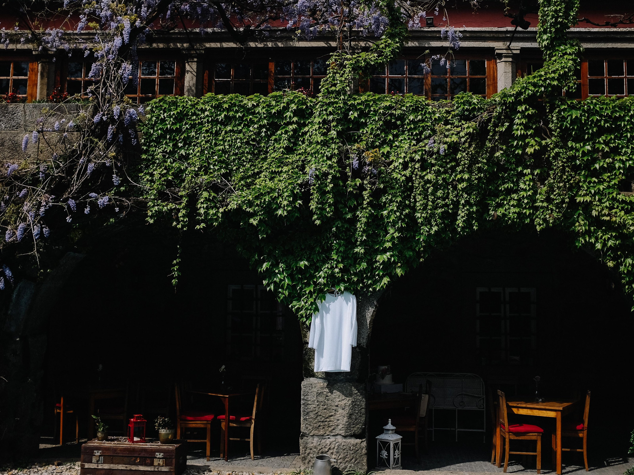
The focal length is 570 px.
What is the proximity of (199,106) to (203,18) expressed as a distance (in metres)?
2.23

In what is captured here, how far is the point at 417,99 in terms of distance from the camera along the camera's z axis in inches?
245

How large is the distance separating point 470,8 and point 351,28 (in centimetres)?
241

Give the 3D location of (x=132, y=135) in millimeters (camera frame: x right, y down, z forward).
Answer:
(-2098, -1166, 6551)

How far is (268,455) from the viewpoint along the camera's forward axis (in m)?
7.04

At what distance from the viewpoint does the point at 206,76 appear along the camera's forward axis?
8222 mm

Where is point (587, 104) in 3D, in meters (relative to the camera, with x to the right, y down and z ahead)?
(2.89, -1.42, 6.04)

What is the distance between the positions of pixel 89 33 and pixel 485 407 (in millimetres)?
7800

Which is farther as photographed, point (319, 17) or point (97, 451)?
point (319, 17)

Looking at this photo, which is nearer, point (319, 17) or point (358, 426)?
point (358, 426)

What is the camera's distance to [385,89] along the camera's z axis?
783 cm

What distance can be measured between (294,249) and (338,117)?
5.04ft

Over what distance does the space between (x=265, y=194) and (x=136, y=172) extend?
1593mm

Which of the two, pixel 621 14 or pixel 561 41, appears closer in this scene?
pixel 561 41

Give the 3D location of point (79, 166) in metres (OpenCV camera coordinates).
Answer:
(-2.66, -0.80, 6.46)

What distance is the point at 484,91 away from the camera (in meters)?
7.93

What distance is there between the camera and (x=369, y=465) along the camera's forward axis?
6.51m

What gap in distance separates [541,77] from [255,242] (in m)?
3.56

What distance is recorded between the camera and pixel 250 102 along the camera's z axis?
6.44 meters

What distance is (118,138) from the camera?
6.54m

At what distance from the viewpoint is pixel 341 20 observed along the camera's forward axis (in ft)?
22.6
